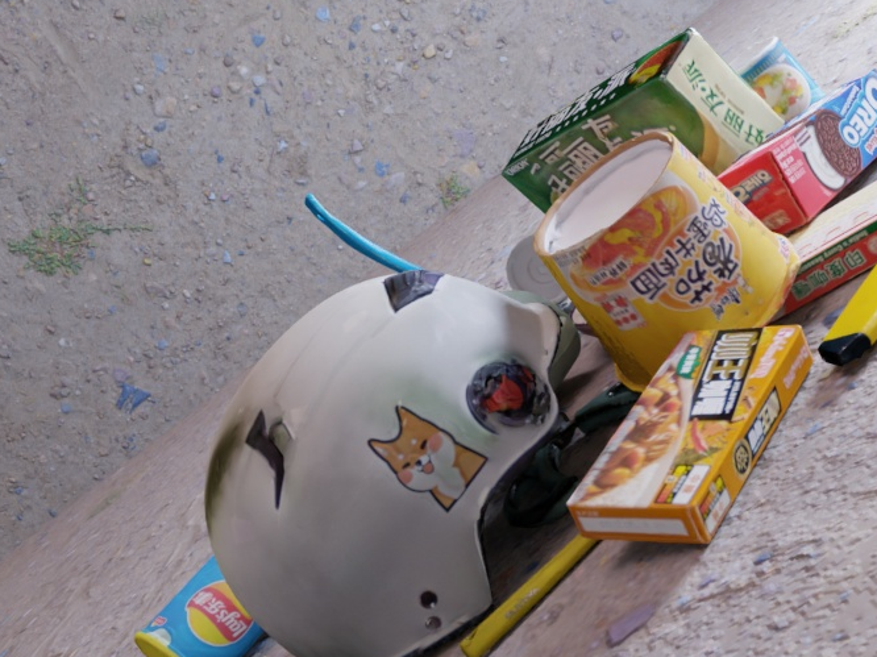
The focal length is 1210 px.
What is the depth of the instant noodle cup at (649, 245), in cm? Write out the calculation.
Opposite edges: (634, 138), (757, 327)
True size ≈ 14.0 cm
Size in the image = √((757 - 634)² + (327 - 138)²) = 225 px
Distance from the camera = focal length · true size / size in the image = 1210 · 14.0 / 225 = 75.3 cm
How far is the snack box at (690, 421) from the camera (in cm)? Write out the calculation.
Opposite edges: (774, 325), (629, 541)
True size ≈ 13.6 cm
Size in the image = √((774 - 629)² + (541 - 325)²) = 260 px
Distance from the camera = focal length · true size / size in the image = 1210 · 13.6 / 260 = 63.3 cm
